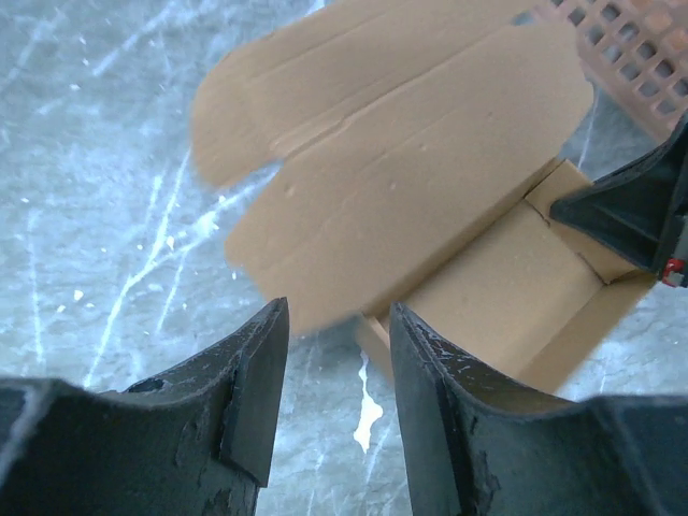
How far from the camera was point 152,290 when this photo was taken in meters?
0.282

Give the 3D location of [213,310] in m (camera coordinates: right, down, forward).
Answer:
(-0.088, 0.034, 0.287)

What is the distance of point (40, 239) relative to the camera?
10.74 inches

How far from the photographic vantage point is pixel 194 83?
303 mm

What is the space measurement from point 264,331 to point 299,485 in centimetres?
21.8

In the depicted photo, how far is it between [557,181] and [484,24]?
117 mm

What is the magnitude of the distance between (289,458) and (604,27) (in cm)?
40.3

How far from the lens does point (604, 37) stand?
1.100ft

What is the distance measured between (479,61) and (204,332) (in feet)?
0.804

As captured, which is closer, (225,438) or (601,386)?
(225,438)

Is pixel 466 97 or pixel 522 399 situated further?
pixel 466 97

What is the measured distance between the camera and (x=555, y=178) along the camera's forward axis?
0.970ft

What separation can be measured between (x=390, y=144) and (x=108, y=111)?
0.202 meters

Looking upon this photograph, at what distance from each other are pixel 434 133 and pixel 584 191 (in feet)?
0.377

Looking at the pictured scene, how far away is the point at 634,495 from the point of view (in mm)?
32

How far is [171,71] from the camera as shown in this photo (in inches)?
11.85

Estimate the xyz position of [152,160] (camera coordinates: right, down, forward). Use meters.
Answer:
(-0.133, -0.070, 0.291)

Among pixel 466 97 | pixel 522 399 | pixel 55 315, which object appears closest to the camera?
pixel 522 399

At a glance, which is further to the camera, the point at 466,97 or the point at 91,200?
the point at 91,200

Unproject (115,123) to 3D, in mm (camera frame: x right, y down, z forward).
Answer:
(-158, -96, 290)

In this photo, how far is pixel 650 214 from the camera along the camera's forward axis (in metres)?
0.242

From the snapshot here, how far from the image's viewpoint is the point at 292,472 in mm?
285

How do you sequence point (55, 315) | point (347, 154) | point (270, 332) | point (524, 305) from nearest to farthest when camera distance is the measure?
point (270, 332) < point (347, 154) < point (55, 315) < point (524, 305)
